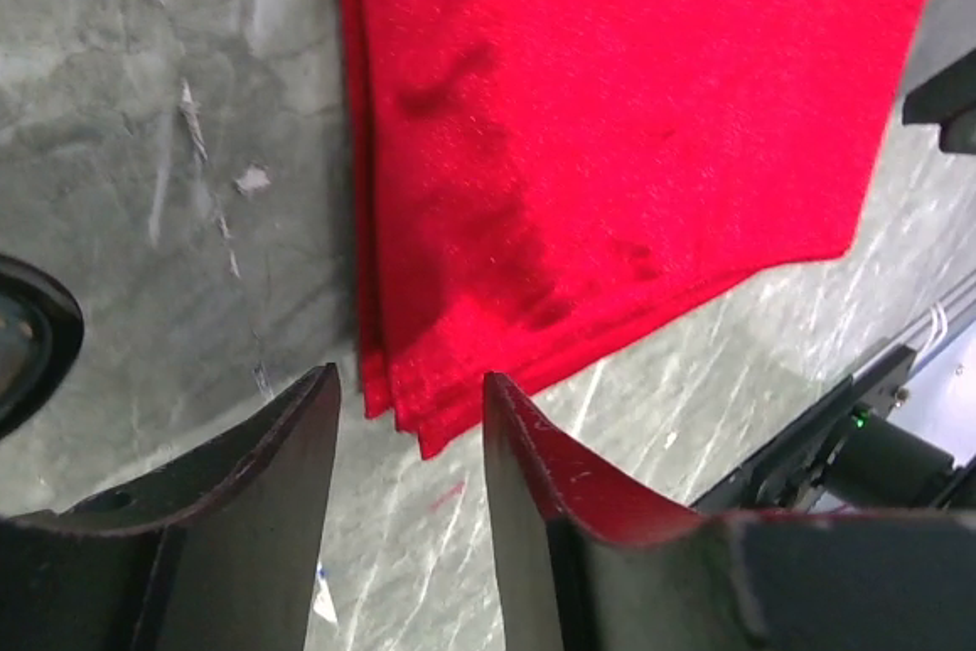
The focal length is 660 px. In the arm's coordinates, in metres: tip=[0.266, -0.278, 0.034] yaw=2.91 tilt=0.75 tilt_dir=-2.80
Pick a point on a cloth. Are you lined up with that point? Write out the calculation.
Cloth: pixel (622, 100)
Going straight down, the gripper lands at: (367, 347)
Offset right in the image ~ 0.084 m
Offset up in the image ~ 0.050 m
Image right, in the arm's axes = (cos(yaw), sin(yaw)) = (cos(2.91), sin(2.91)) = (-0.973, 0.230)
Image up, in the arm's axes = (-sin(yaw), cos(yaw)) = (-0.230, -0.973)
Move = offset right * image right + offset up * image up = 0.084 * (-0.973, 0.230) + 0.050 * (-0.230, -0.973) = (-0.093, -0.029) m
New position = tip + move = (0.266, -0.278) + (-0.093, -0.029) = (0.173, -0.307) m
Distance to move = sqrt((-0.093)**2 + (-0.029)**2) = 0.097 m
Lined up (within 0.02 m)? 0.097 >= 0.02, so no
